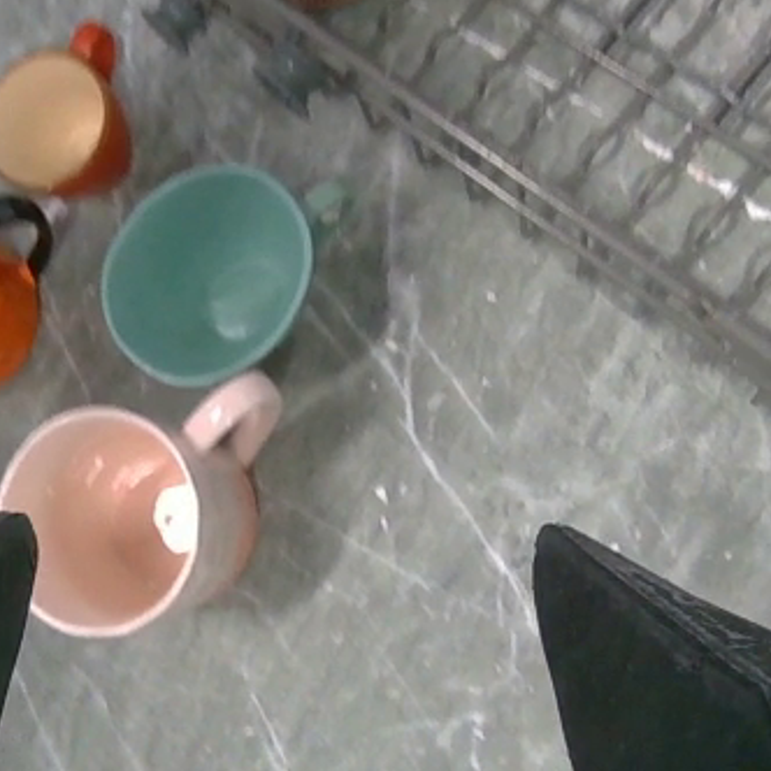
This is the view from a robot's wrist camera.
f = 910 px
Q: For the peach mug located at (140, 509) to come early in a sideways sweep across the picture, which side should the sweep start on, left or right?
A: left
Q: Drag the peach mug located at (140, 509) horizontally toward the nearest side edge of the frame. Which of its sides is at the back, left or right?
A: right
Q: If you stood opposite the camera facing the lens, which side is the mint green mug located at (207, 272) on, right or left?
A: right
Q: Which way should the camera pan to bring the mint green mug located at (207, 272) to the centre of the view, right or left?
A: left
